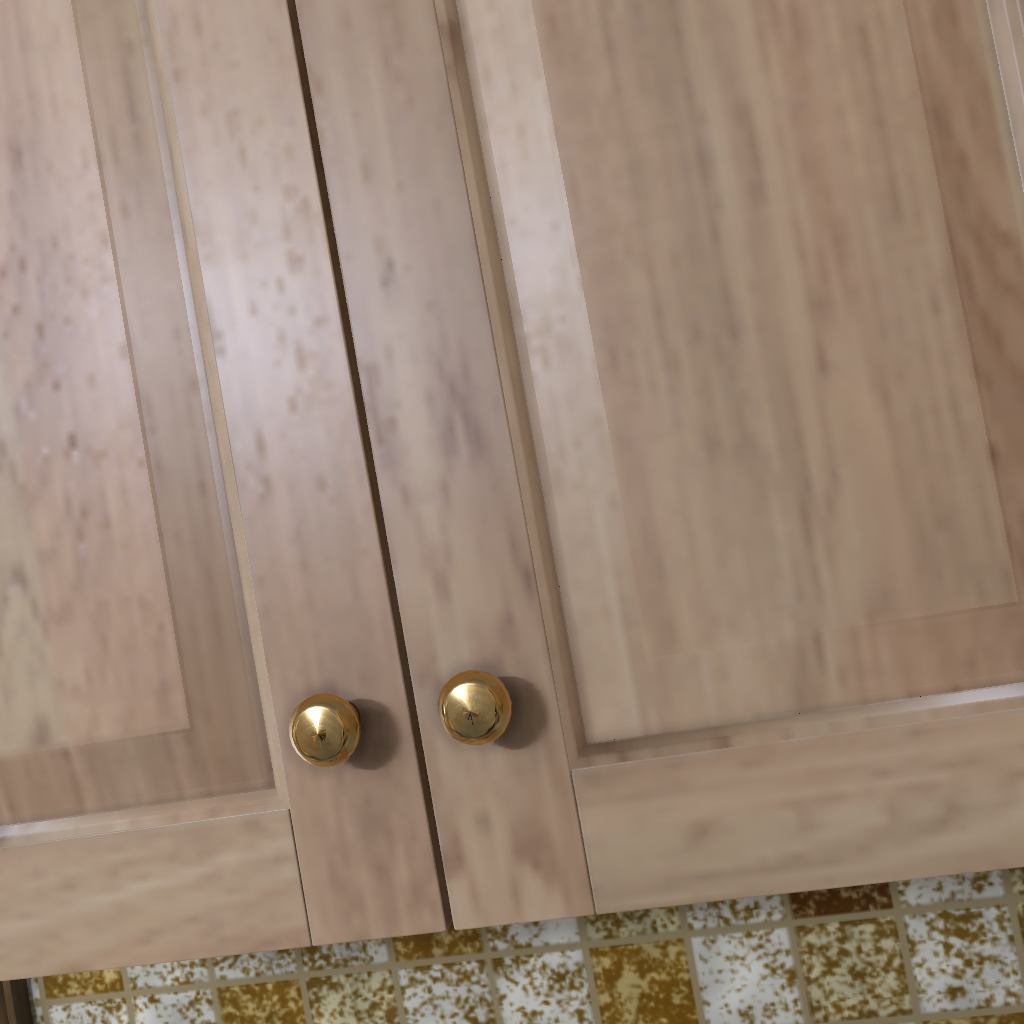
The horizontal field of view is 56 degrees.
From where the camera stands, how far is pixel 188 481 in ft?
1.614

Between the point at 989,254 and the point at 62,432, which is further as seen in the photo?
the point at 62,432

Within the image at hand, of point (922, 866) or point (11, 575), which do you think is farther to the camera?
point (11, 575)

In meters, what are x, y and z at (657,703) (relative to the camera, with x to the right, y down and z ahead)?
(0.069, 0.091, 0.453)

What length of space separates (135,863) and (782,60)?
1.655 feet

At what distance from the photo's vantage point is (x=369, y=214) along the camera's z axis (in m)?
0.471

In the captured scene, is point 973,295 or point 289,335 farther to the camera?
point 289,335

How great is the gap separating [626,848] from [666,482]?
17.3 cm

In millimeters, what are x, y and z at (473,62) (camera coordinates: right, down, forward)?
(-19, -222, 471)

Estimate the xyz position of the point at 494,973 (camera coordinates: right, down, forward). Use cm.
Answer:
(-1.5, 38.4, 79.5)

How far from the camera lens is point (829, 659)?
1.441 ft

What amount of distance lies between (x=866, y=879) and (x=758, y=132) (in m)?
0.345

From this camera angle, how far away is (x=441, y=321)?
18.31 inches

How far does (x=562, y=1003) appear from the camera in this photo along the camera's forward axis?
2.577 ft

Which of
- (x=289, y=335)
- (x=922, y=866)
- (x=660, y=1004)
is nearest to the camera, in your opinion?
(x=922, y=866)

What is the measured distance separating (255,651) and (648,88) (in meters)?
0.335

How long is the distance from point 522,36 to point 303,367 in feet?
0.632

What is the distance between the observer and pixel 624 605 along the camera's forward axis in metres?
0.453

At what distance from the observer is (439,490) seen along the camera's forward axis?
46.5 centimetres

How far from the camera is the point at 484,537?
461 mm

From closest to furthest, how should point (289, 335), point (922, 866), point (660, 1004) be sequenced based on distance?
1. point (922, 866)
2. point (289, 335)
3. point (660, 1004)

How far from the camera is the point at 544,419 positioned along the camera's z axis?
464 millimetres

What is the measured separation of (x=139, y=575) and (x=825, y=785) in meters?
0.351
